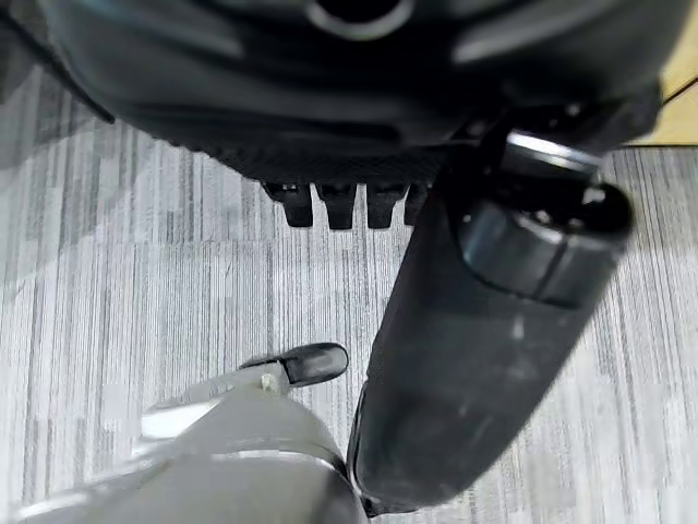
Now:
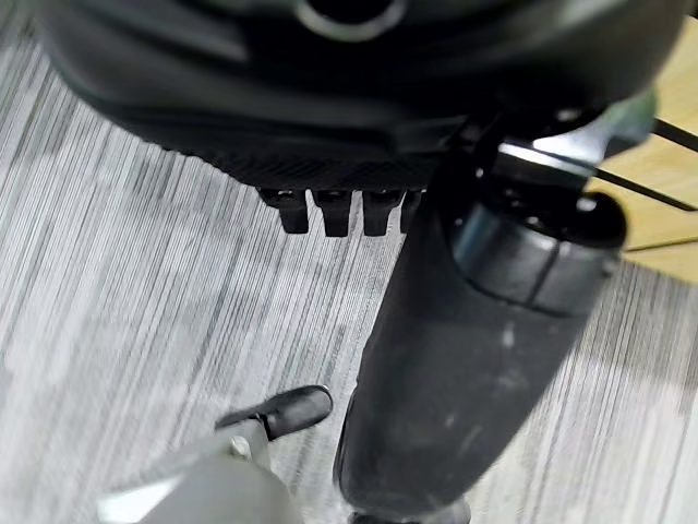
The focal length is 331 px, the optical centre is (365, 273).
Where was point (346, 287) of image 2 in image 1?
[376, 260]
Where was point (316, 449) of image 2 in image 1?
hidden
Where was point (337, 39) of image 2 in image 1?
on the gripper
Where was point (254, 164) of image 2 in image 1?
on the gripper
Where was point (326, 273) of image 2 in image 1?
[354, 253]
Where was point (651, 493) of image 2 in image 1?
out of view
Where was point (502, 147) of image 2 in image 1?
moved
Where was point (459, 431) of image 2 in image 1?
on the gripper
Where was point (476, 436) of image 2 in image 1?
on the gripper
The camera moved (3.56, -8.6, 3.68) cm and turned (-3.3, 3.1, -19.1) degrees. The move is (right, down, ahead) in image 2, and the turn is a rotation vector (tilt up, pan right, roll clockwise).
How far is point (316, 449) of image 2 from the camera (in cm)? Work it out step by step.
In image 1: hidden, so can't triangulate
Depth by eye ≈ 58.1 cm
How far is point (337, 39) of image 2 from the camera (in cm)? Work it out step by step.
In image 1: it moves with the camera, so can't triangulate
Depth by eye ≈ 4.1 cm
